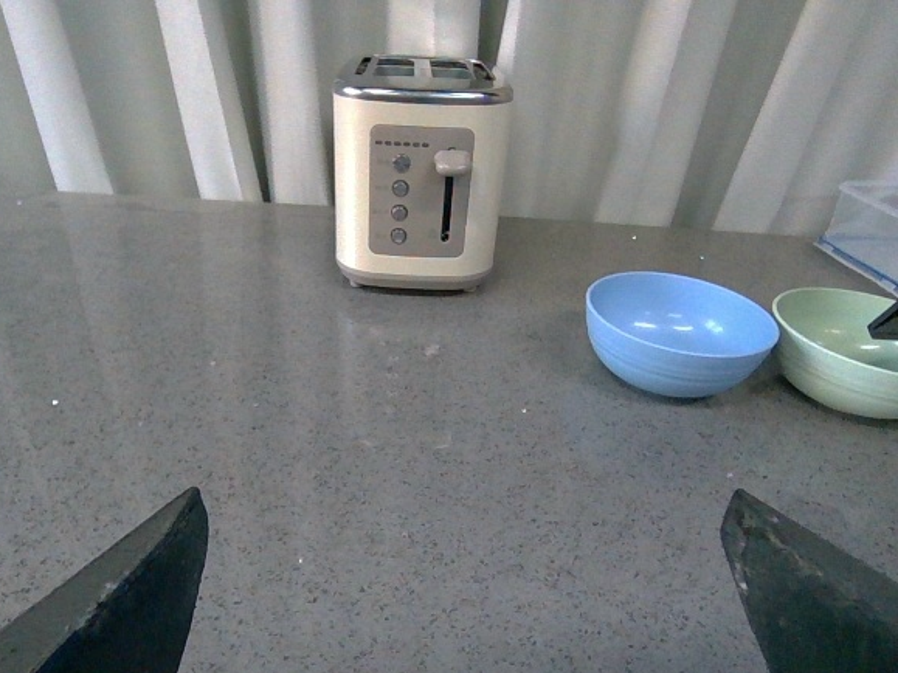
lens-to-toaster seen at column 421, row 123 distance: 48.5 cm
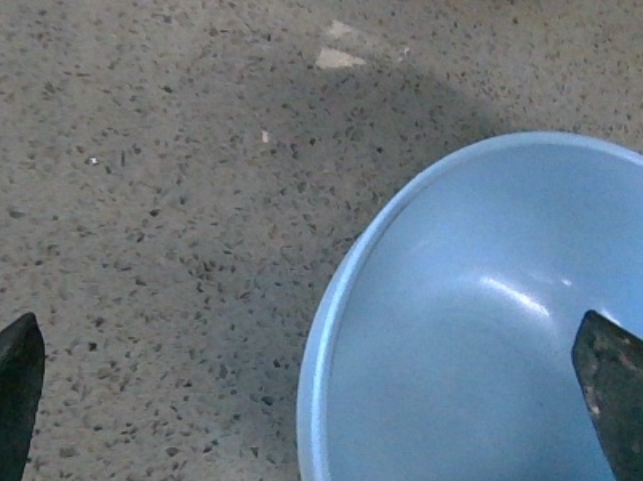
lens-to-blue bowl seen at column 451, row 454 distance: 17.6 cm
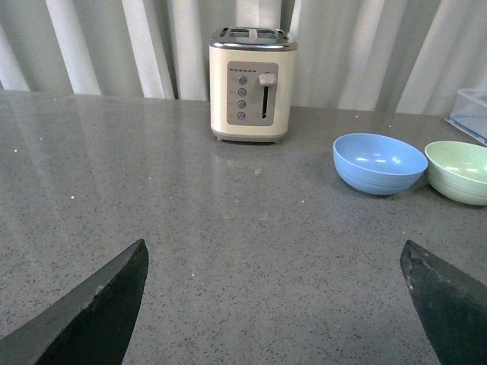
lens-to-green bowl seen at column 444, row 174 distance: 42.2 cm
